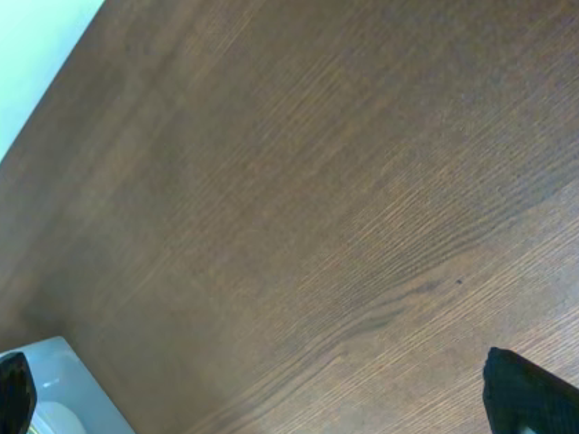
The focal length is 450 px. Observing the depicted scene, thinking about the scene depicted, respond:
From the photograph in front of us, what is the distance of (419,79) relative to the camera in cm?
35.7

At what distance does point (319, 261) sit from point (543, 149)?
188 mm

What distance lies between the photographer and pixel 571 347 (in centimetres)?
33.9

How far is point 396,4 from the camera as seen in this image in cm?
35.8

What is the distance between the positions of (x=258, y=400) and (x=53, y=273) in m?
0.282

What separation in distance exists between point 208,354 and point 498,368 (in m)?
0.383

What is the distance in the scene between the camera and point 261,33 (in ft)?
1.299

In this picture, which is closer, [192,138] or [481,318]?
[481,318]

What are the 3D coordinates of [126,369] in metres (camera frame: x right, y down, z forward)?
(-0.180, 0.168, 0.477)

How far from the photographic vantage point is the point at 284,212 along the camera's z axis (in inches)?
15.86

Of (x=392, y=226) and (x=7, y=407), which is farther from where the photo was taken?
(x=392, y=226)

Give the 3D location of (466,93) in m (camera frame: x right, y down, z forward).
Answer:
(0.132, -0.093, 0.347)

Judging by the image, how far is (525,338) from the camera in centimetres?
34.8

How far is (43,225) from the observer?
50.3cm

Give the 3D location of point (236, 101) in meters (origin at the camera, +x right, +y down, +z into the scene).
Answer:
(-0.050, -0.107, 0.409)

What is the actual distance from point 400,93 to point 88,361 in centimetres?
43.4

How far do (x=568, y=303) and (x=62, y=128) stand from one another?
50.3cm

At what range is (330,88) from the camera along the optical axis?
1.248 feet

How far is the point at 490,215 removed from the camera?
1.146 ft

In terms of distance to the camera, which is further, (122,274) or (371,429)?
(122,274)

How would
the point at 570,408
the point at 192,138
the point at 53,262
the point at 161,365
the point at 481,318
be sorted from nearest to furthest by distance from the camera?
the point at 570,408 → the point at 481,318 → the point at 192,138 → the point at 161,365 → the point at 53,262

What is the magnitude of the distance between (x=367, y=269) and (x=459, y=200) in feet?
0.297

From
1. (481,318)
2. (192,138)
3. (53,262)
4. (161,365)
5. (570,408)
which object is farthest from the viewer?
(53,262)
